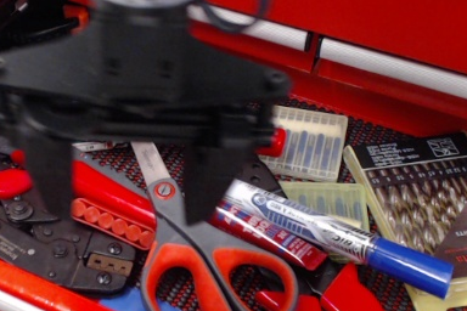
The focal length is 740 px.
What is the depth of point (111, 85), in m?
0.23
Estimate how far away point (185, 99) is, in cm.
23.3
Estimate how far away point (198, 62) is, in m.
0.24
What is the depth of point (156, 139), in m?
0.26
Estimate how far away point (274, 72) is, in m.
0.24
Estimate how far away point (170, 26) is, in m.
0.21
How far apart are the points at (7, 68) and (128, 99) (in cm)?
4.0
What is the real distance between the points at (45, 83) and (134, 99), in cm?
2.8
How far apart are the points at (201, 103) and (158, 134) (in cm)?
2.4
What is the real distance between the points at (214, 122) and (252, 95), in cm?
2.1
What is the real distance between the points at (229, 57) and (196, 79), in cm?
1.6
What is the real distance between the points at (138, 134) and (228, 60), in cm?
3.9
